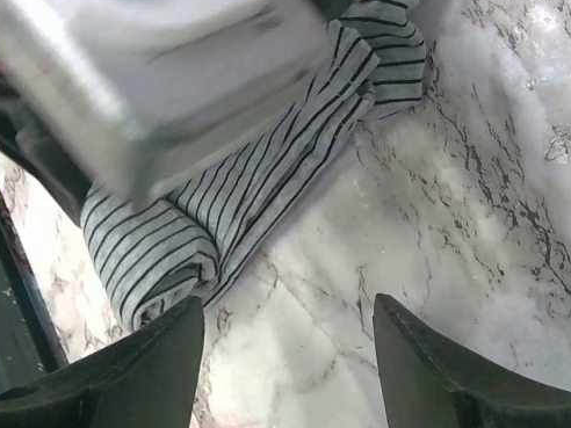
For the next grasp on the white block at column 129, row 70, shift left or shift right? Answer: Horizontally, the white block at column 129, row 70 is offset from the gripper to the left.
